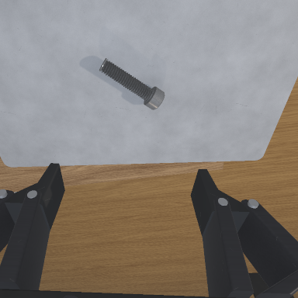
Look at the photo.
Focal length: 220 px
- the surface at <90, 32> ↔ the bolt near <133, 85> distance: 8.7 centimeters
- line length the surface at <39, 73> to the surface at <147, 161>: 23.6 centimeters
- the bolt near <133, 85> depth estimate: 30.1 centimeters
- range to the surface at <226, 171>: 149.4 centimeters
- the surface at <39, 73> z distance from camera: 30.2 centimeters
- distance from the surface at <58, 22> to the surface at <92, 170>: 25.7 centimeters
- the surface at <226, 171> → the surface at <286, 146> length: 37.4 centimeters
